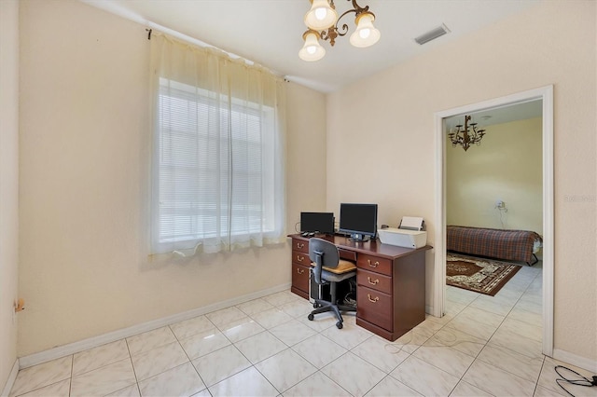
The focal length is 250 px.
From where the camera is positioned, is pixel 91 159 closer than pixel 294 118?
Yes

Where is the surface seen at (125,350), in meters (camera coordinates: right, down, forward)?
(-1.44, 1.27, 2.07)

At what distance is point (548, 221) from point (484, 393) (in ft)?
4.56

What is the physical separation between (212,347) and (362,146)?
2847 millimetres

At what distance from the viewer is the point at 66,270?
2018 millimetres

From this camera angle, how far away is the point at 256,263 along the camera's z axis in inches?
123

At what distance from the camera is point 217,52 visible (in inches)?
106

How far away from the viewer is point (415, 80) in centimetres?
284

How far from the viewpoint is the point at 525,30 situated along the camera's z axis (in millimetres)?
2117

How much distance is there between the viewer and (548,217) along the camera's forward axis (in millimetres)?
1983

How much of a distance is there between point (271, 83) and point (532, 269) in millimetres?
5142

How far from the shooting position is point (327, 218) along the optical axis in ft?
10.8

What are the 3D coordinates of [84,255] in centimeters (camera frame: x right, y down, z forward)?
(-179, 48, 209)

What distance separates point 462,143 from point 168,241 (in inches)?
212

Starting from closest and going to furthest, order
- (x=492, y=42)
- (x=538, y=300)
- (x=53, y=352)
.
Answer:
1. (x=53, y=352)
2. (x=492, y=42)
3. (x=538, y=300)

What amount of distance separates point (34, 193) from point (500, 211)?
286 inches

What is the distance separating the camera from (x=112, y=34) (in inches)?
87.0

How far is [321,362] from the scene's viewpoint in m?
1.92

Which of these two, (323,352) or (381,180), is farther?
(381,180)

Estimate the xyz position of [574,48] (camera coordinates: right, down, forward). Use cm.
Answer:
(211, -115, 191)

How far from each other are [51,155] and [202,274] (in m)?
1.66

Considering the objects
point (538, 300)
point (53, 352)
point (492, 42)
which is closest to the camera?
point (53, 352)

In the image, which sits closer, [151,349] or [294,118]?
[151,349]
